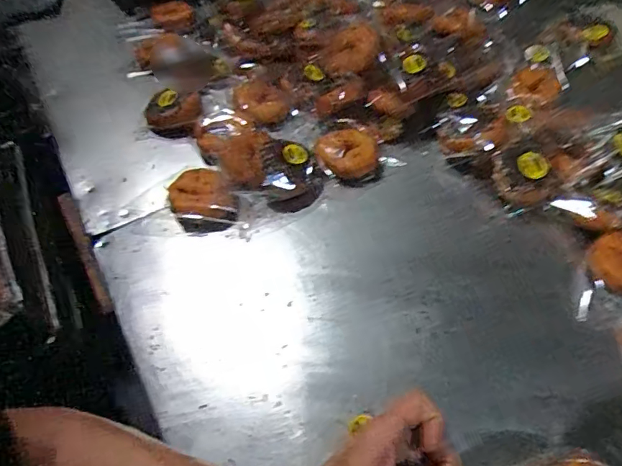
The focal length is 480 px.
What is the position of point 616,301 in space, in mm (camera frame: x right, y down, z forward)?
(374, 84, 581)

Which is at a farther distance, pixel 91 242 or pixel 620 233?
pixel 91 242

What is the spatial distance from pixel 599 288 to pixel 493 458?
261mm

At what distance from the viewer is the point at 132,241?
0.69 meters

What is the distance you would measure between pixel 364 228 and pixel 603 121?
375mm

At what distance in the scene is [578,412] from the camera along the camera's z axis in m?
0.53

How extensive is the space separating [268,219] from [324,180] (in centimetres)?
10.3

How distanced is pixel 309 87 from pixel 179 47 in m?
0.41

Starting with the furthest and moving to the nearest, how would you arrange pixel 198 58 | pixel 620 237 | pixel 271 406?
pixel 198 58 > pixel 620 237 > pixel 271 406

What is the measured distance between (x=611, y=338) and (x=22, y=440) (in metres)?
0.60

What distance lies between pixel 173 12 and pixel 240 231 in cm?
66.2

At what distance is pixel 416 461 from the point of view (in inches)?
13.85

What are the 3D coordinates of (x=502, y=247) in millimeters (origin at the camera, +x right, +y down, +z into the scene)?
(266, 20, 658)

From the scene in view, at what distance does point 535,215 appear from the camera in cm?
66.6

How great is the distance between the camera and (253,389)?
552 millimetres

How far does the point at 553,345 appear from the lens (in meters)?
0.57

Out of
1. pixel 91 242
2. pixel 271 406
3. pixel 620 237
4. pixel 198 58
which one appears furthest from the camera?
pixel 198 58

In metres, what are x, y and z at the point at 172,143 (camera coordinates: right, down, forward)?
(-0.242, -0.157, 0.831)

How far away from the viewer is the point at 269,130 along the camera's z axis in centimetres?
81.7

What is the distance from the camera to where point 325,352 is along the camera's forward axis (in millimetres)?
568

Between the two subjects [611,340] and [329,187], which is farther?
[329,187]

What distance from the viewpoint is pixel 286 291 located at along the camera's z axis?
24.40 inches

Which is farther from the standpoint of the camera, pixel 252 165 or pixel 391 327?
pixel 252 165
